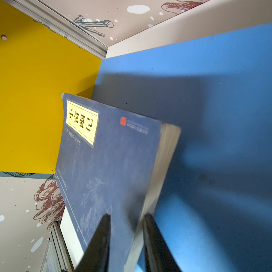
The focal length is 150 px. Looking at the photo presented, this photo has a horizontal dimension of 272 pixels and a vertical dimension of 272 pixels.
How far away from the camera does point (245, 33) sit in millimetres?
100

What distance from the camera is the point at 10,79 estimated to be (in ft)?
0.614

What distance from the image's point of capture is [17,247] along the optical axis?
58.9cm

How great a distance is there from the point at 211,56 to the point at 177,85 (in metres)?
0.030

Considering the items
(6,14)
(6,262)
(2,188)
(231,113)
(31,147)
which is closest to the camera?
(231,113)

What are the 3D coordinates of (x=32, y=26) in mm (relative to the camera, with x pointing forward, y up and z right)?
(188, 133, -135)

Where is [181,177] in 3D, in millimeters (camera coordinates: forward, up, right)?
(115, -29, 33)

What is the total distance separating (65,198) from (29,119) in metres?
0.118

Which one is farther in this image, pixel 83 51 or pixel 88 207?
pixel 83 51

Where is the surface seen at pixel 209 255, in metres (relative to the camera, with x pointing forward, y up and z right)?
(0.094, -0.066, 0.043)

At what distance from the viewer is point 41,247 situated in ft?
2.134

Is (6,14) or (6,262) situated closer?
(6,14)

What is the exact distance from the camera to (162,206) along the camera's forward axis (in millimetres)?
122

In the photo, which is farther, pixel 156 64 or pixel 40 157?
pixel 40 157

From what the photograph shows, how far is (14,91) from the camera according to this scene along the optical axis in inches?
7.62

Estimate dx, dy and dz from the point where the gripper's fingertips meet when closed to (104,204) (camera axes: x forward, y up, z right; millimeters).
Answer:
(28, -3, -18)

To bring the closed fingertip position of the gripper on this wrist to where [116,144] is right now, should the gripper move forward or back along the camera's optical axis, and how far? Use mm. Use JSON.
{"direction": "forward", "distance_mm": 25}

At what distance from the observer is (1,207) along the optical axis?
0.530 meters

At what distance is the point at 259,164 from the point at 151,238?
66 mm

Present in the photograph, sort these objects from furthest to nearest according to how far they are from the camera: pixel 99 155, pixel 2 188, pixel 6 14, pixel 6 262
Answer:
pixel 6 262 → pixel 2 188 → pixel 6 14 → pixel 99 155

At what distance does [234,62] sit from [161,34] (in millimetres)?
336

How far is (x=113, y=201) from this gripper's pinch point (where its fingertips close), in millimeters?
22

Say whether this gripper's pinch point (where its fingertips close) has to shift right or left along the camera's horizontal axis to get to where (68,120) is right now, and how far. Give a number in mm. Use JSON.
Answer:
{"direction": "left", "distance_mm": 91}

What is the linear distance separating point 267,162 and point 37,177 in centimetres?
69.4

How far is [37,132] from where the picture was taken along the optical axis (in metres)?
0.223

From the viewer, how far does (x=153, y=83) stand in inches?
6.03

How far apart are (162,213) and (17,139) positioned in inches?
8.49
